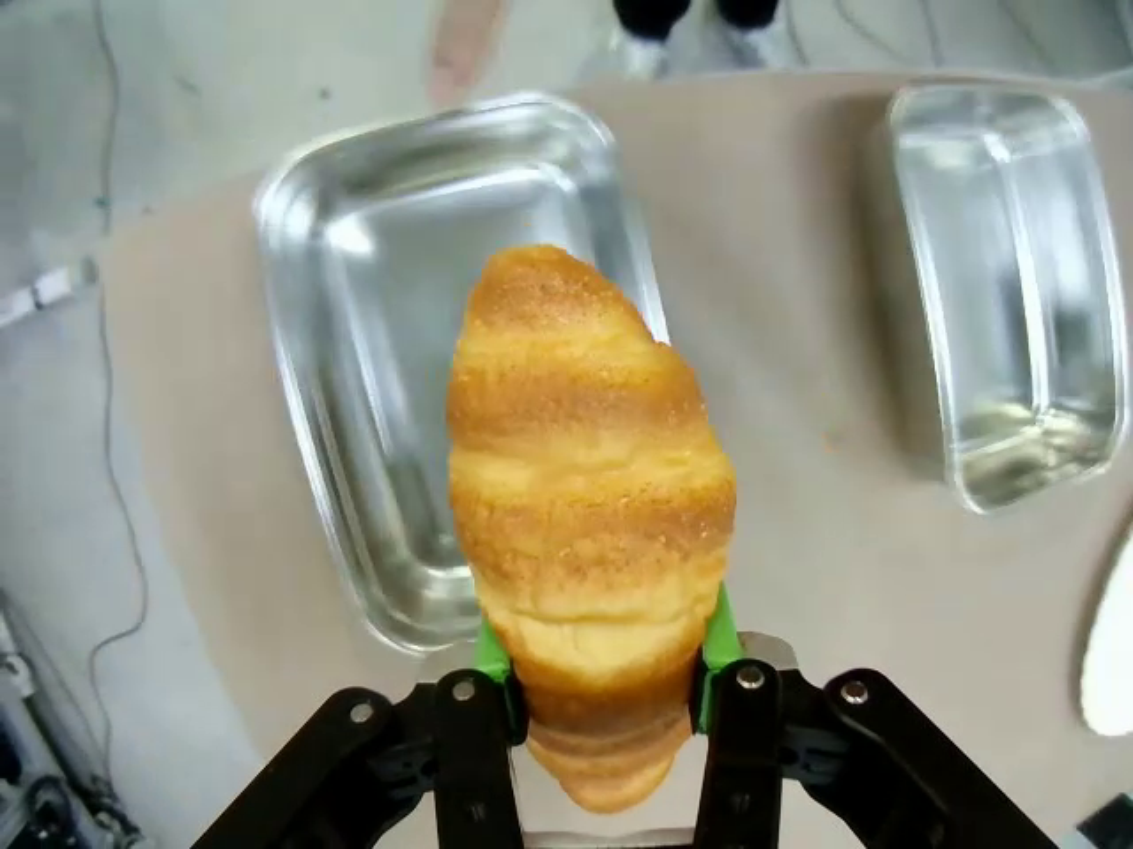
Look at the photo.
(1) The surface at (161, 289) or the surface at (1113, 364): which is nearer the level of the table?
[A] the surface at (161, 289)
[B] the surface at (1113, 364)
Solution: A
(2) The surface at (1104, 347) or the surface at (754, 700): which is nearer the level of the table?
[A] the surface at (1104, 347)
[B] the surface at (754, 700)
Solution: A
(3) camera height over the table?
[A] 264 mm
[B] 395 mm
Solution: A
